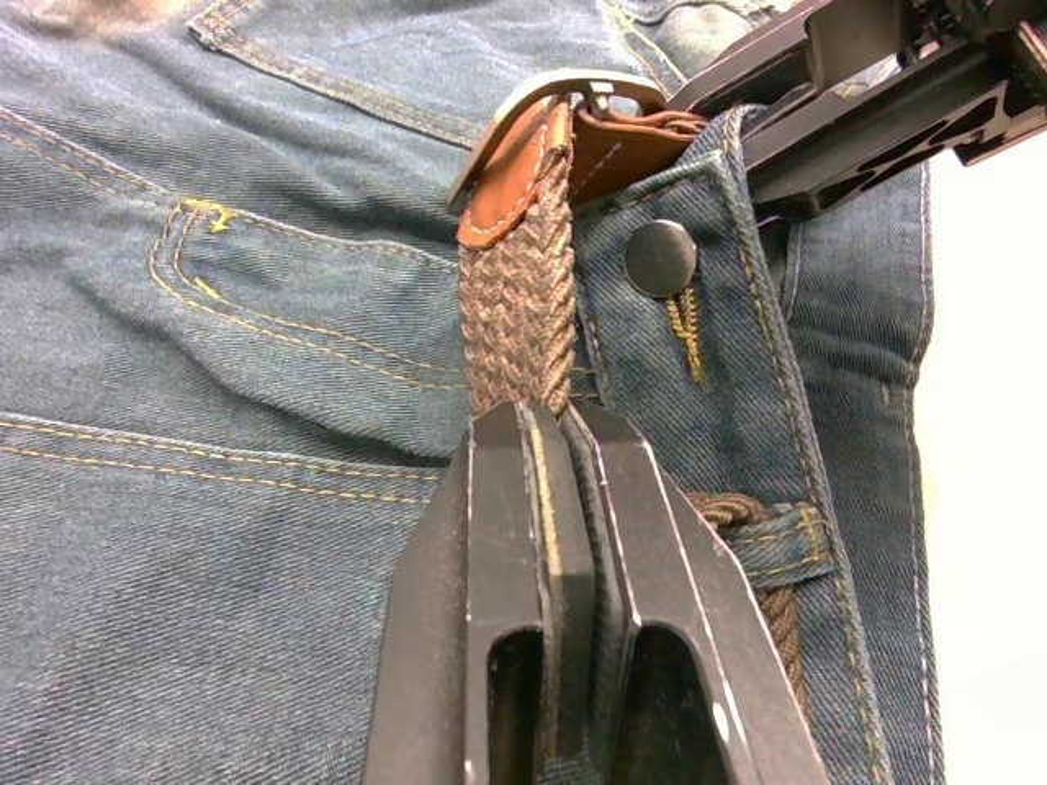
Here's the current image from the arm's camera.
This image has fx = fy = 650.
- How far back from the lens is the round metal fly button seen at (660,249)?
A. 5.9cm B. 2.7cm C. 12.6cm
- C
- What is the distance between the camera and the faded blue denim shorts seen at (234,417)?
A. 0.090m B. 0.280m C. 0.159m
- C
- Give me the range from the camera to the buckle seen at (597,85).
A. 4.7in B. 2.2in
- A
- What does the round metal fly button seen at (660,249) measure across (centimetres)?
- 1.4cm
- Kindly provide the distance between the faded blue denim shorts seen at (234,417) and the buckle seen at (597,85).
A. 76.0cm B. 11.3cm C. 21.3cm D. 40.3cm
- B
